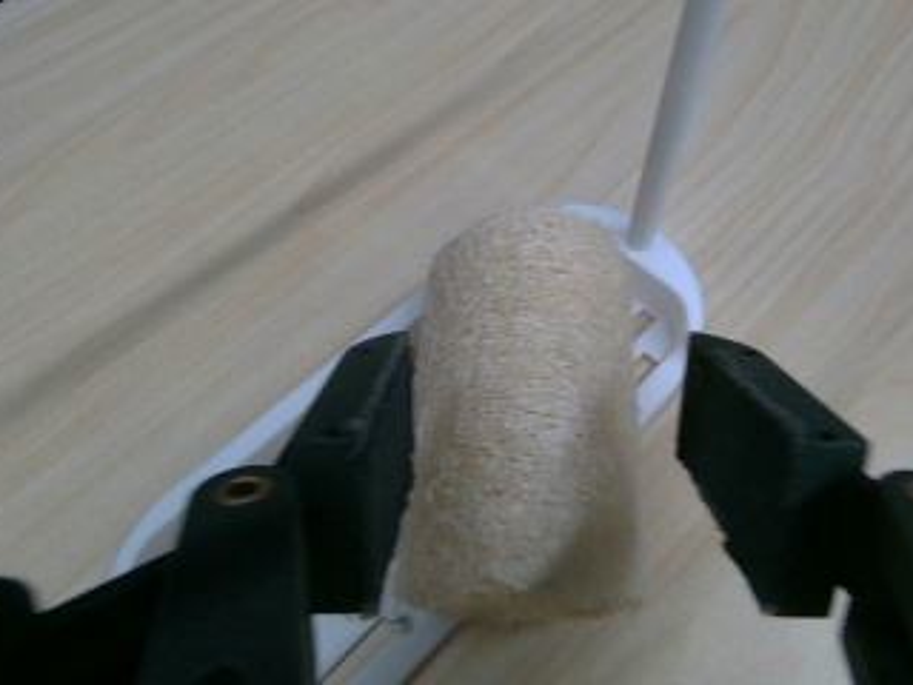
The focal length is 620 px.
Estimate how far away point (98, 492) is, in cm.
15.7
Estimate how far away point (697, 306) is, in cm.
16.3
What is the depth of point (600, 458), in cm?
11.4
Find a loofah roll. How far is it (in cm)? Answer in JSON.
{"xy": [517, 543], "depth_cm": 10.6}
